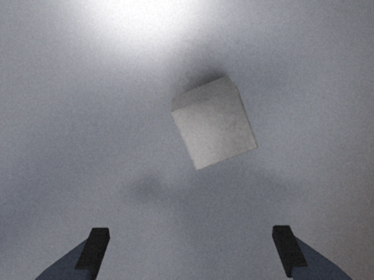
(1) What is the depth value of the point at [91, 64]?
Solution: Roughly 24.4 centimetres.
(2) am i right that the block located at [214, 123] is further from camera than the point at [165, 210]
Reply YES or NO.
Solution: NO.
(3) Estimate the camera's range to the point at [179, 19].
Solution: Roughly 23.4 centimetres.
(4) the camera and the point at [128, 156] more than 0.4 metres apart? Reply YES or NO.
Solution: NO.
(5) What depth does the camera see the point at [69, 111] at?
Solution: Roughly 25.7 centimetres.
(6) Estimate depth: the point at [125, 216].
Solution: Roughly 29.3 centimetres.
